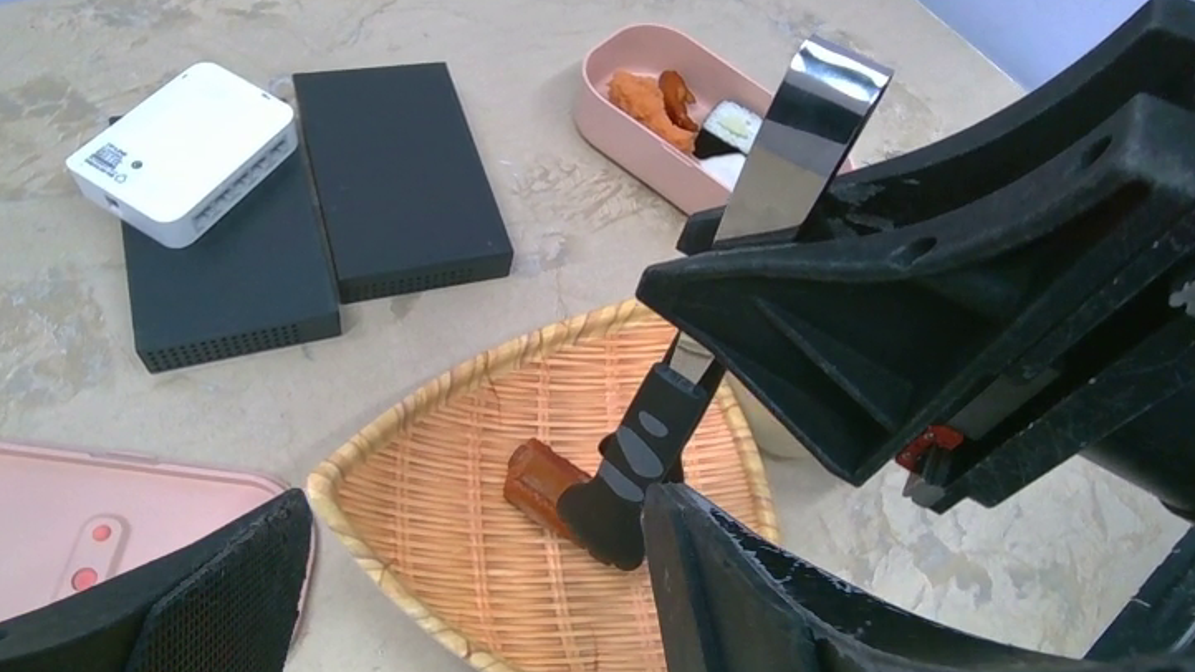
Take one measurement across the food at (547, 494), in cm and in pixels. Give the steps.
True size ≈ 3.3 cm
Edge pixels: (531, 517), (570, 463)
Size in the image = √((570 − 531)² + (517 − 463)²) = 67 px
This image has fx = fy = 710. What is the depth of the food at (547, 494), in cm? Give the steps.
Depth = focal length × true size ÷ size in the image = 710 × 3.3 ÷ 67 = 35.0 cm
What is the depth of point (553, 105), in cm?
50.2
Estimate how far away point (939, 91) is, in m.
0.58
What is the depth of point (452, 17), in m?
0.53
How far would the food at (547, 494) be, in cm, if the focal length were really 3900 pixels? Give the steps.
Depth = focal length × true size ÷ size in the image = 3900 × 3.3 ÷ 67 = 192.1 cm
